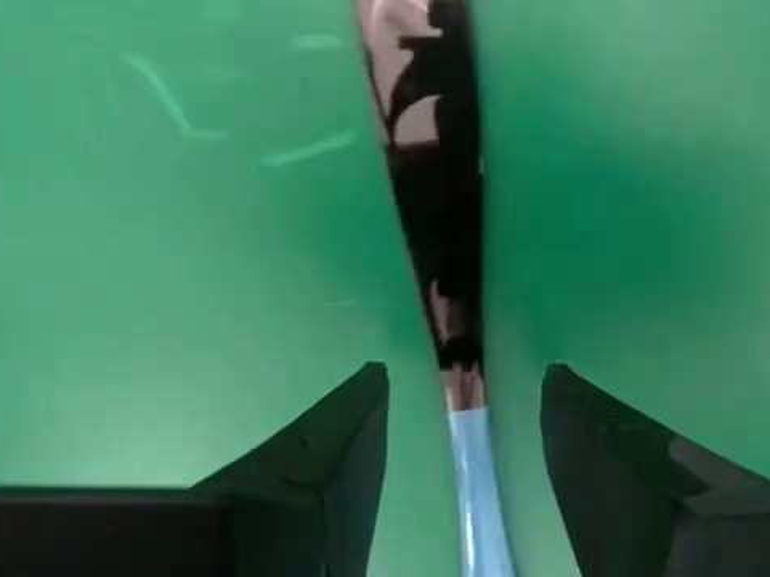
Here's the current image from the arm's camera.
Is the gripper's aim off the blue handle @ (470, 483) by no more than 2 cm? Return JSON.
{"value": false}
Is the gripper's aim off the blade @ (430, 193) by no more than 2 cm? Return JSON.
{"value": false}
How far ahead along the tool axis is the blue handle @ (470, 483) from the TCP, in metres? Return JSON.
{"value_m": 0.007}
